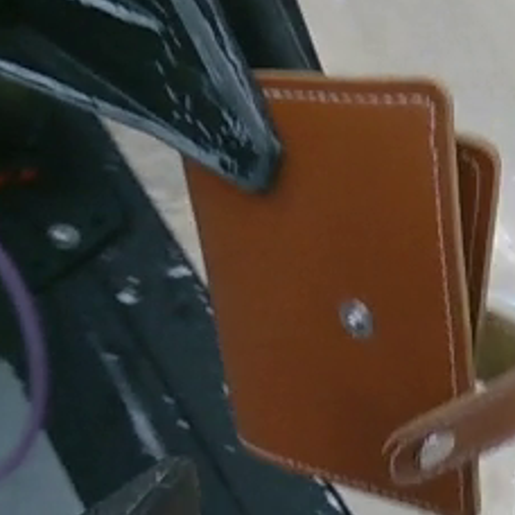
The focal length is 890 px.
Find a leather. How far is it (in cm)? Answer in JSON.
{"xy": [378, 211], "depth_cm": 17.4}
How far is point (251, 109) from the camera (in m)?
0.18
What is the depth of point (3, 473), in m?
0.46
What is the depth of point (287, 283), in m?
0.20
